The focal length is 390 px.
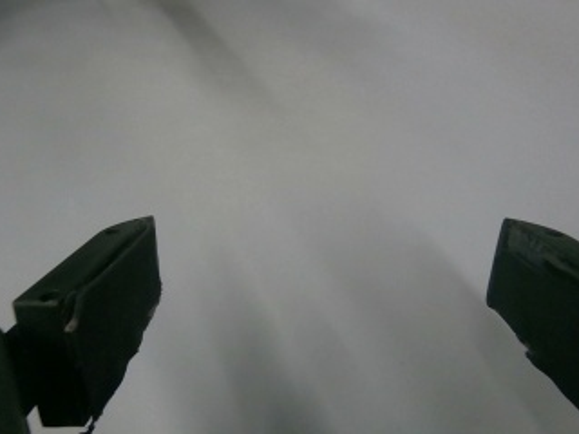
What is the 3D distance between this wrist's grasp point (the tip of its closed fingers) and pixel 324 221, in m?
0.072

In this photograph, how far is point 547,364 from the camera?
75mm

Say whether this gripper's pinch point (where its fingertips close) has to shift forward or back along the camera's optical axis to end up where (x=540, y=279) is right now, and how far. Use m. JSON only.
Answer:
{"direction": "back", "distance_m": 0.036}

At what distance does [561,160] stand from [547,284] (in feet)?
0.529

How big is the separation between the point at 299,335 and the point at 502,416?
7.4cm

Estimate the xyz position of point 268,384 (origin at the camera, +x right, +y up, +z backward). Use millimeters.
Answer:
(-8, -61, -143)

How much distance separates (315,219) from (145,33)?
0.212 m

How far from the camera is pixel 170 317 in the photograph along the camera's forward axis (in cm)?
15.9

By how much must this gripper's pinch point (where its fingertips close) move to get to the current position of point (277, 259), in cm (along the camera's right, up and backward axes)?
(-1.2, -1.2, -6.1)

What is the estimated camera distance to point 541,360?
77 millimetres

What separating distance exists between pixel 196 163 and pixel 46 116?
0.110 meters

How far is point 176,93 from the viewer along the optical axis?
0.808 ft

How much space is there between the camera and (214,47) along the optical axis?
275mm

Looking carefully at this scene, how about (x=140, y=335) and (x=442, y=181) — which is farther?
(x=442, y=181)

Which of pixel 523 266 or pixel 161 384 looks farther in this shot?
pixel 161 384

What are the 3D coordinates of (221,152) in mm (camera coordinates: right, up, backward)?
(-37, 35, -214)

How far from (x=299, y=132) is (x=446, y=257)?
0.336 feet

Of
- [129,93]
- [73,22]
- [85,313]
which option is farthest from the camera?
[73,22]

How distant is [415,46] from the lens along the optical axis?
0.268 meters

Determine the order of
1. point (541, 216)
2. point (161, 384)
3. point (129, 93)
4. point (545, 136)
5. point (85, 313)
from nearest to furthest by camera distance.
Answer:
point (85, 313) < point (161, 384) < point (541, 216) < point (545, 136) < point (129, 93)

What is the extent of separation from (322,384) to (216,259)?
0.069 m

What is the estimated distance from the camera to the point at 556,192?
0.189 meters

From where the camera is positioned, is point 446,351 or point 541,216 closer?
point 446,351

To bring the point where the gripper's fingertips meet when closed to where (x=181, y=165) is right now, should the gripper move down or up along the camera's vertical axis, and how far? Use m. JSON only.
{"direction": "up", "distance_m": 0.034}

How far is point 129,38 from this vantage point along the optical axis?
28.8cm

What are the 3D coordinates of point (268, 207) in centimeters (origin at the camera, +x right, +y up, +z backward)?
(-1.0, 0.5, -19.0)

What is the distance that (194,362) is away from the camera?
0.148 m
